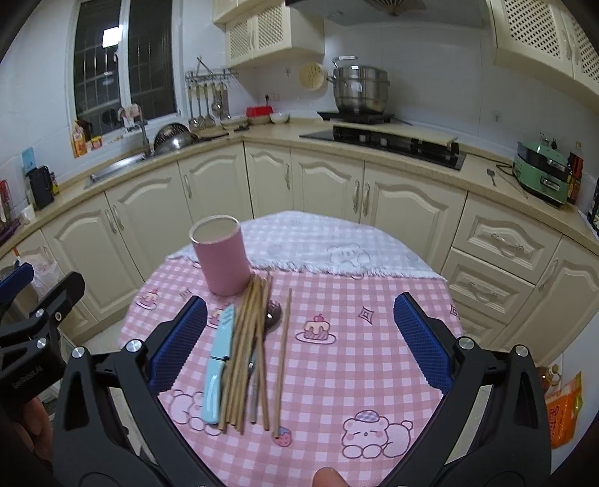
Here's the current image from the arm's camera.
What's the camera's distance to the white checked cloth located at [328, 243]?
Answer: 47.5 cm
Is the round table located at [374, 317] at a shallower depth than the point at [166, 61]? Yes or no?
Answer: yes
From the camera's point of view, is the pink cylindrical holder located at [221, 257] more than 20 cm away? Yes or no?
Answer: yes
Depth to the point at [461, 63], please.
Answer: 74.0 cm
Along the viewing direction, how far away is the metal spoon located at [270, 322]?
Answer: 31.7 cm
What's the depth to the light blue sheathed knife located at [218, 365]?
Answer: 24.5 cm
